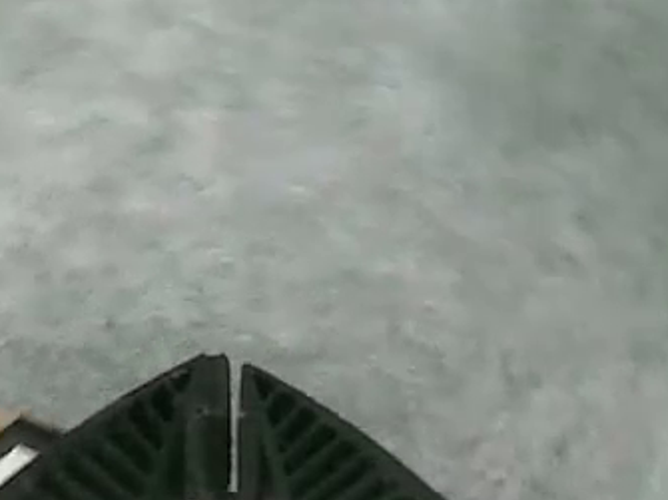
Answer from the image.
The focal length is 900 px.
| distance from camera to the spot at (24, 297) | 0.217 m |
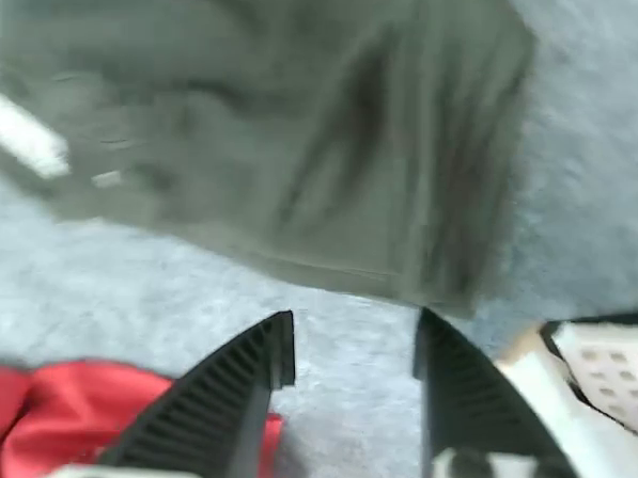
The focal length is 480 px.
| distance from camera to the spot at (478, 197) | 0.192 m |
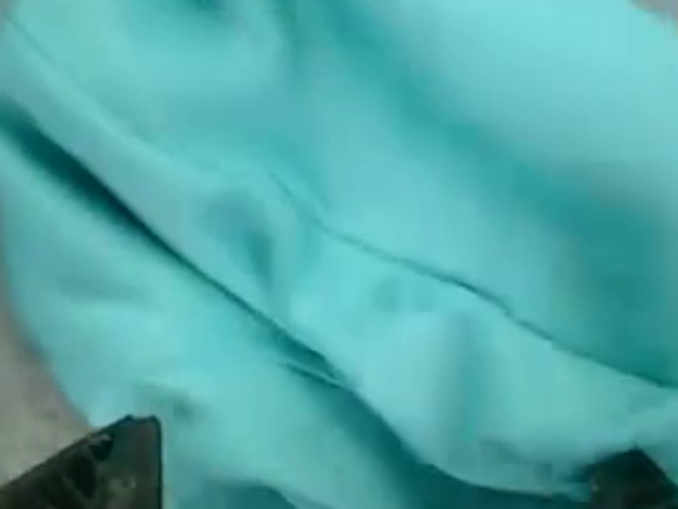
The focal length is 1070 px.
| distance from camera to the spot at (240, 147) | 0.126 m |
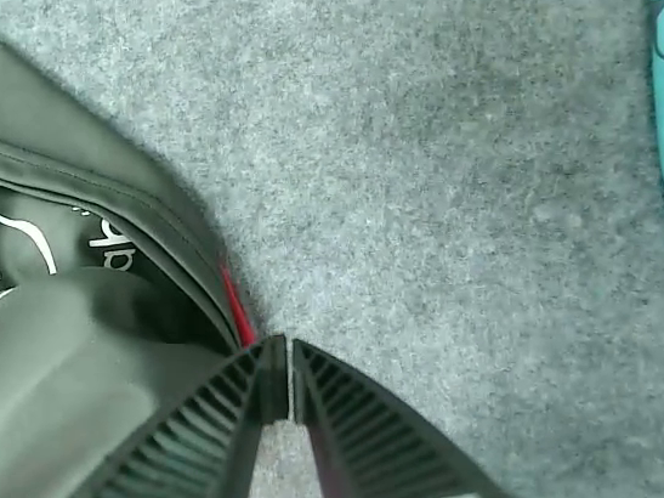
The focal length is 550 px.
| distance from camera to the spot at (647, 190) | 0.236 m |
